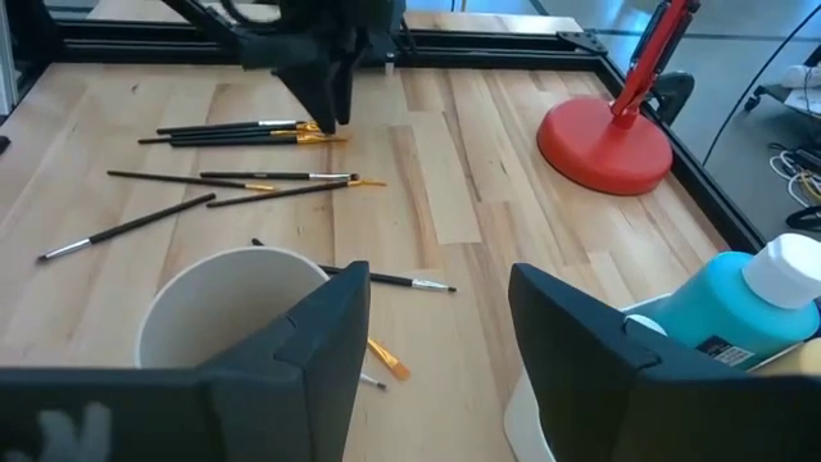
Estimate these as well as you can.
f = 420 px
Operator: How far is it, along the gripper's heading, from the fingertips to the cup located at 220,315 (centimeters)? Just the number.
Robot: 9.1
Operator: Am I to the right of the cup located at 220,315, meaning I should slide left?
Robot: Yes
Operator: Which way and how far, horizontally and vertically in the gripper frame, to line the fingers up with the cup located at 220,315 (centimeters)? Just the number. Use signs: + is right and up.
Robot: (-10.8, -6.0)
